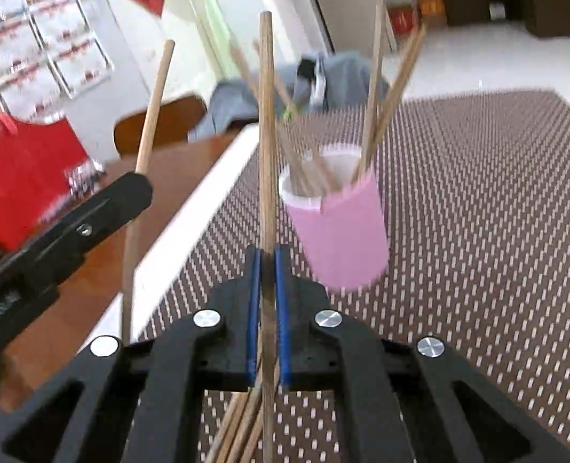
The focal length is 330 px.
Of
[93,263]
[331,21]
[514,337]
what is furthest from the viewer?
[331,21]

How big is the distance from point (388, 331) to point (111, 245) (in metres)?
0.450

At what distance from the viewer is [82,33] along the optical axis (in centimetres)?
97.3

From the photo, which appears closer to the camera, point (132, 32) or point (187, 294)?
point (187, 294)

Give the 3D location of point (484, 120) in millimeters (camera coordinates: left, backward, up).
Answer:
(-307, -415, 153)

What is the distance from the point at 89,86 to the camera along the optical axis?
105.3 cm

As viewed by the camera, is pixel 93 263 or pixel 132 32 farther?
pixel 132 32

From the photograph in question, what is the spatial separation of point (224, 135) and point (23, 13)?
3.164 ft

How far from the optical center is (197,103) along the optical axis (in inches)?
34.25

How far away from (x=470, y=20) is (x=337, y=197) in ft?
14.424

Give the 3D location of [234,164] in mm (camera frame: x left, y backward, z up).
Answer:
(88, -566, 117)

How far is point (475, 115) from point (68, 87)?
1.282m

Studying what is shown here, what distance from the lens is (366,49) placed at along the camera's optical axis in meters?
3.100

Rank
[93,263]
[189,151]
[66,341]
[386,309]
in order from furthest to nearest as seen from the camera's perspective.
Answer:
[189,151]
[93,263]
[66,341]
[386,309]

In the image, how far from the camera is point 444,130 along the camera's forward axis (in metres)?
0.434

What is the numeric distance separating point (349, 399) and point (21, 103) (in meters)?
1.232

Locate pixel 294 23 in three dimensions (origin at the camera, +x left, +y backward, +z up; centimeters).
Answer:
(-9.0, -213.6, 155.3)

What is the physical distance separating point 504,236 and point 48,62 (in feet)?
4.472

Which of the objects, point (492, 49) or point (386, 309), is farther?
point (492, 49)

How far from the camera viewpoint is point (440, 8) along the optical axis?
10.438 ft

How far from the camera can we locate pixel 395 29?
349.7cm

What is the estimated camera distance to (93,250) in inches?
19.89

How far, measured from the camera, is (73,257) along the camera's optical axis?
0.085 metres
